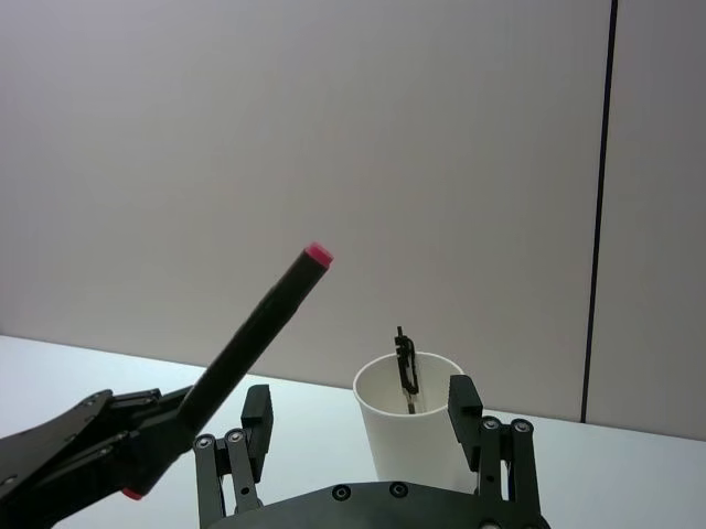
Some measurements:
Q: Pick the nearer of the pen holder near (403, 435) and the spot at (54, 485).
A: It looks like the spot at (54, 485) is nearer.
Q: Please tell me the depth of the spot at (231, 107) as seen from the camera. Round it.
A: Close to 45 centimeters.
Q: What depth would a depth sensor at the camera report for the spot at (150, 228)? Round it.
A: Looks like 56 centimeters.
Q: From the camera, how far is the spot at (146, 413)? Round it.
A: Close to 22 centimeters.
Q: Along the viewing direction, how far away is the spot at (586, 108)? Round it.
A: Roughly 33 centimeters from the viewpoint.
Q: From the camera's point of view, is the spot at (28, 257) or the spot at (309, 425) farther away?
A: That's the spot at (28, 257).
